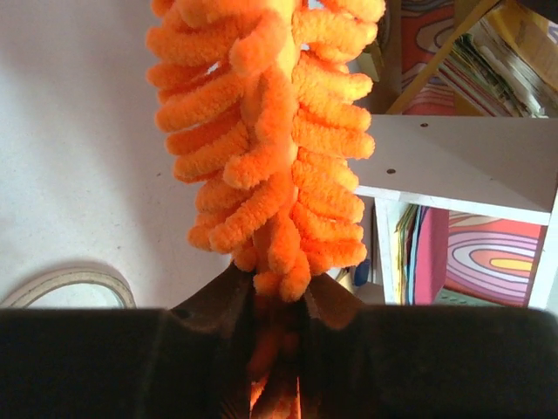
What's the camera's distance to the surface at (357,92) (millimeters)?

around 105 millimeters

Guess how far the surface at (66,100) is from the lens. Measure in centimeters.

around 20.1 centimeters

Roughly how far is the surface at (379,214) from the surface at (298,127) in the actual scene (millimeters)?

around 235 millimeters

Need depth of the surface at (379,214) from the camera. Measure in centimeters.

around 31.2 centimeters

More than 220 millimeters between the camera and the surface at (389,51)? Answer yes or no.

yes

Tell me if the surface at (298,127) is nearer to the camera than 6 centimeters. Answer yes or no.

no

